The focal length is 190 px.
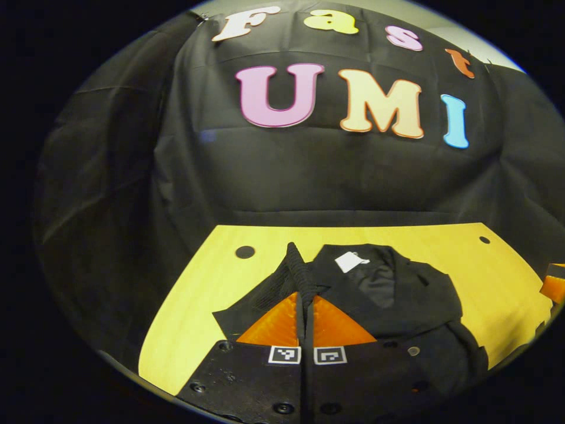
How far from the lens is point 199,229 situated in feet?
2.67

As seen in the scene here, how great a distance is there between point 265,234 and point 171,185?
48.9 centimetres

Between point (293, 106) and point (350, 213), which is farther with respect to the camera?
point (350, 213)

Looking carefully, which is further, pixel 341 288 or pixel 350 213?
pixel 350 213

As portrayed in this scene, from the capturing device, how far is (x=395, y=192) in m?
0.64

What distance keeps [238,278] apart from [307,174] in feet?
1.53

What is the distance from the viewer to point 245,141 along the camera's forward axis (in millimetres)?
636

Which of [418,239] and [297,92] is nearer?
[418,239]

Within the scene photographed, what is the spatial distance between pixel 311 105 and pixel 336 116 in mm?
99

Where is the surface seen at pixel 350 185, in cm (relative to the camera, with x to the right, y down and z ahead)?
(25.0, -11.4, 65.3)

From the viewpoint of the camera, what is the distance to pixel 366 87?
0.46 m

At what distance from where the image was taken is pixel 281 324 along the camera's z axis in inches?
3.60

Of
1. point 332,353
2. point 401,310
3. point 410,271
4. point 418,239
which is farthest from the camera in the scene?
point 418,239

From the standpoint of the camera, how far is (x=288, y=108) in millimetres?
558

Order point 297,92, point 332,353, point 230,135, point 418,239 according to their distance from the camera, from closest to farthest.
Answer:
point 332,353, point 418,239, point 297,92, point 230,135

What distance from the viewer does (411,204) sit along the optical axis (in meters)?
0.65

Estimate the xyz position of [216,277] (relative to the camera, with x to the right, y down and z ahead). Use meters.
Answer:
(-0.148, 0.158, 0.365)

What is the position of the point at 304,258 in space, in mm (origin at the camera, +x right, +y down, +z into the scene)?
(50, 124, 420)

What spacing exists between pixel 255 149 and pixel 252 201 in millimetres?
228

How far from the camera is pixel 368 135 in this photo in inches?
21.79

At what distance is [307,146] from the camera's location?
0.61m

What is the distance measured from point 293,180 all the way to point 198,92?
1.976ft

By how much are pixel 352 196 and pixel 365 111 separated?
0.37 metres
